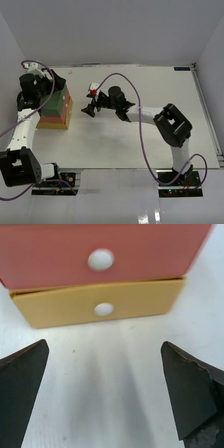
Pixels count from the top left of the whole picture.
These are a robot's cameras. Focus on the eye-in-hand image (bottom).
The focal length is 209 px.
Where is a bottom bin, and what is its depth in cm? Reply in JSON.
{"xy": [60, 306], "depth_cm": 22.9}
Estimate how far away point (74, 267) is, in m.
0.177
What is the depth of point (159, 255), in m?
0.175
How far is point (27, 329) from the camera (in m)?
0.271
